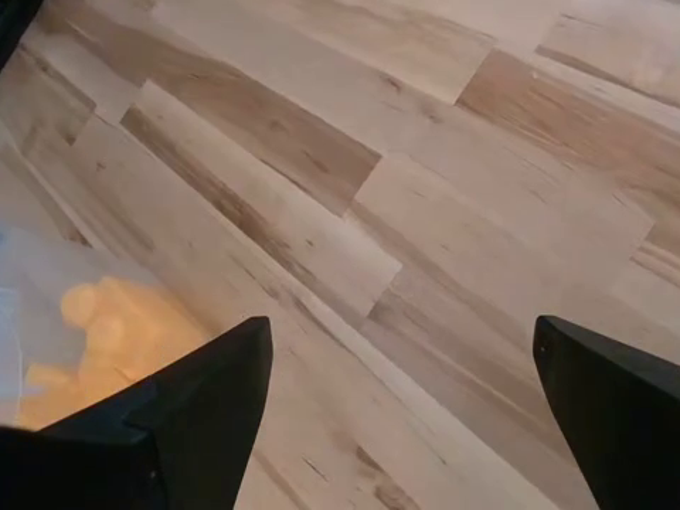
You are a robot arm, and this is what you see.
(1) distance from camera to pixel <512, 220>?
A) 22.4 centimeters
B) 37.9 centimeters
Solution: A) 22.4 centimeters
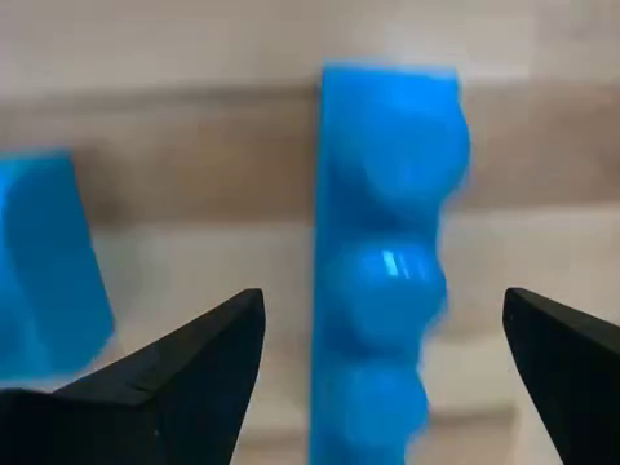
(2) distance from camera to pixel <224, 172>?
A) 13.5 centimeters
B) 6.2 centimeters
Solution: A) 13.5 centimeters
